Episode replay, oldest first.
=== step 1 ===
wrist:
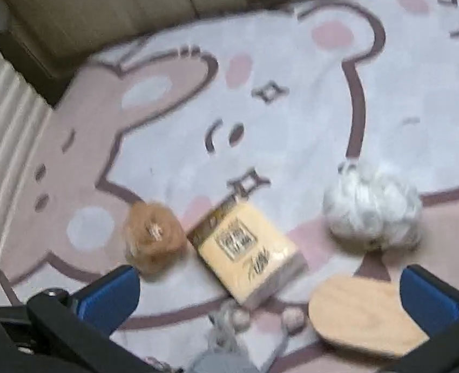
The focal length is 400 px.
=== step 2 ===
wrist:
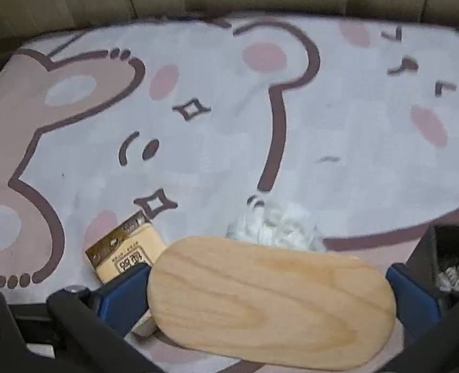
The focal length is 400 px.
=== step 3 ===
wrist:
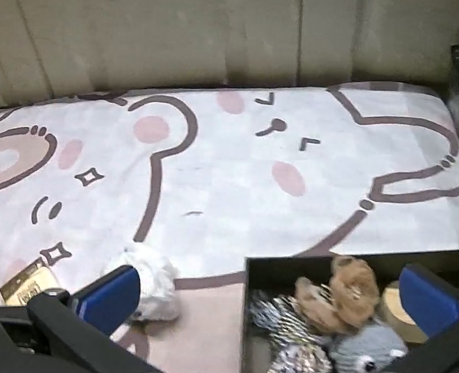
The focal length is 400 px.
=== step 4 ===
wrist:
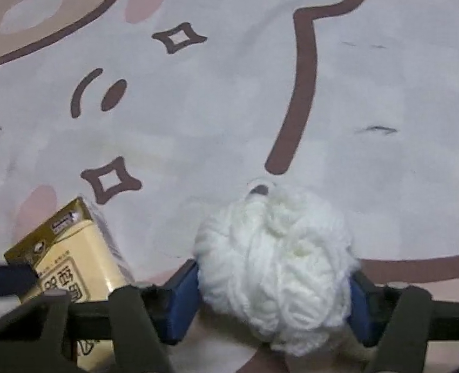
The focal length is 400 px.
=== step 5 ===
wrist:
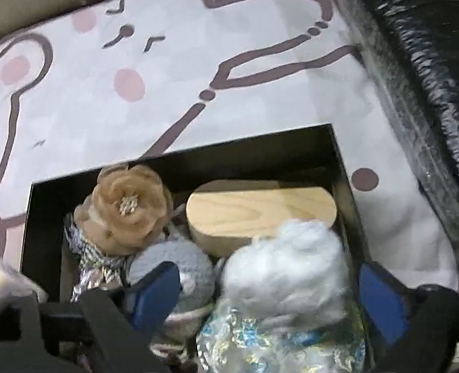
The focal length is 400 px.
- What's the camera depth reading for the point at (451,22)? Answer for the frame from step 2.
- 42.0 centimeters
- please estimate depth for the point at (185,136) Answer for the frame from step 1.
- 47.6 centimeters
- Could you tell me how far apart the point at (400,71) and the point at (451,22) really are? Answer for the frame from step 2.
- 11.8 centimeters
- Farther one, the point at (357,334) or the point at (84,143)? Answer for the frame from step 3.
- the point at (84,143)
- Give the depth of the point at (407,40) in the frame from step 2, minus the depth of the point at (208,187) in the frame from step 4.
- 23.0 centimeters
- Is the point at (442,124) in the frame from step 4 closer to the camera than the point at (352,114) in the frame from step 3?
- yes
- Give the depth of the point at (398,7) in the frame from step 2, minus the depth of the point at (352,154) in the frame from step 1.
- 7.4 centimeters
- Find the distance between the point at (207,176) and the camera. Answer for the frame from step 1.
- 43.1 centimeters
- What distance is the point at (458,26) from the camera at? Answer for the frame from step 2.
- 41.7 centimeters
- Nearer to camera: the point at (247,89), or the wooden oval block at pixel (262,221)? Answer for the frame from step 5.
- the wooden oval block at pixel (262,221)
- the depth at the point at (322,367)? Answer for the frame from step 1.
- 28.8 centimeters
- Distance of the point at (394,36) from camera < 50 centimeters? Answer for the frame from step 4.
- yes
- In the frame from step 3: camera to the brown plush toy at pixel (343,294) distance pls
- 25.6 centimeters
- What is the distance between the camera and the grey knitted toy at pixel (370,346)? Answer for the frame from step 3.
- 25.1 centimeters
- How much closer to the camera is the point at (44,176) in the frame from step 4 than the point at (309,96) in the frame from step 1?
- 21.7 centimeters
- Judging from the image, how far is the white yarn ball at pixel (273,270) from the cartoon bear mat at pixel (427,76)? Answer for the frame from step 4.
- 17.2 centimeters
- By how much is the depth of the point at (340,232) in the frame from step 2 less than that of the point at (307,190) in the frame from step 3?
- 8.6 centimeters
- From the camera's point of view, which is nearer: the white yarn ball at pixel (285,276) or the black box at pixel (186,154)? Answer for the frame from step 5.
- the white yarn ball
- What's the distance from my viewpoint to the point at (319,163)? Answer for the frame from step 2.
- 36.7 centimeters
